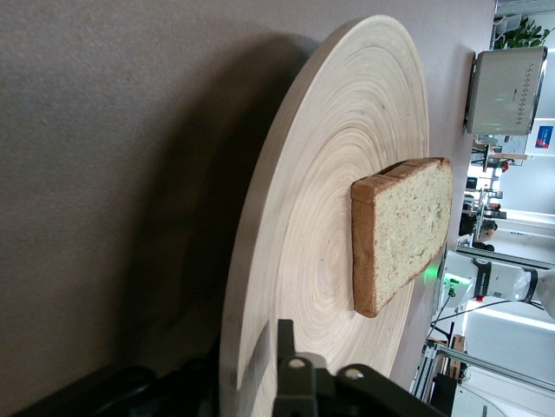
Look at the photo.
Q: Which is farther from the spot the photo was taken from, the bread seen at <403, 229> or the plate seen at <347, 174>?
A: bread
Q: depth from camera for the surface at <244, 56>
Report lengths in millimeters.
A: 151
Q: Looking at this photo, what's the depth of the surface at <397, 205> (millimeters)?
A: 262
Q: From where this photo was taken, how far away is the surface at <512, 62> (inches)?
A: 37
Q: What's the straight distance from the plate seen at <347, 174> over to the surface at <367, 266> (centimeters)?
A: 8
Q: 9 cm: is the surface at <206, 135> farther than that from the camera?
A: Yes.
